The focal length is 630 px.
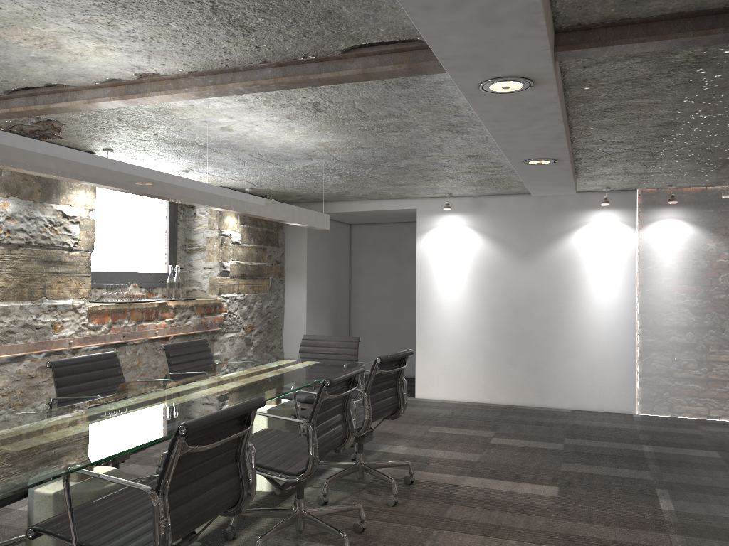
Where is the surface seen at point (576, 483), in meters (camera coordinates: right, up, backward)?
(1.32, -1.32, -3.93)

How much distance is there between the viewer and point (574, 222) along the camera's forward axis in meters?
6.23

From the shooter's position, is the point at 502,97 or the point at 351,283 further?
the point at 351,283

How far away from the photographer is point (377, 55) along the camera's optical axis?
2.46 meters

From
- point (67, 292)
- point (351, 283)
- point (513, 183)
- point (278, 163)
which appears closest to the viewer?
point (67, 292)

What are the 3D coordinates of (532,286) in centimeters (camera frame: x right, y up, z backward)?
(170, -13, -636)

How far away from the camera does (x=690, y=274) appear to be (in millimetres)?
2727

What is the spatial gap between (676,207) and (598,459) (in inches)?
82.2

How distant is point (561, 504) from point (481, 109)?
2.26m

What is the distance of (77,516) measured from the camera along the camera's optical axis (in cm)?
209

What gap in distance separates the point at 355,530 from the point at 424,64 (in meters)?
2.23

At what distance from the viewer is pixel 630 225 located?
6.06m

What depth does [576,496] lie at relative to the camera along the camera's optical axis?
3.70 m

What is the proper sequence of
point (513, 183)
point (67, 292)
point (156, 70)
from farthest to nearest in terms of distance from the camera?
point (513, 183)
point (67, 292)
point (156, 70)

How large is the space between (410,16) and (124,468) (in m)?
3.55

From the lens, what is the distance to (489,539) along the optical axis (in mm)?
3067

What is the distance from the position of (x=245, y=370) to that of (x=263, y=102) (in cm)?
158

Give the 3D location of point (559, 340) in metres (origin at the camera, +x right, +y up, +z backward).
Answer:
(1.93, -0.67, -6.26)

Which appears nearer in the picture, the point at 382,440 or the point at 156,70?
the point at 156,70

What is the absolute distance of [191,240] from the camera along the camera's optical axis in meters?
6.14

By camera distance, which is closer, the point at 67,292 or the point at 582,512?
the point at 582,512

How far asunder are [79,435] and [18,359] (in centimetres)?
207

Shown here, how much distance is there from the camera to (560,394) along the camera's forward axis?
6.26m
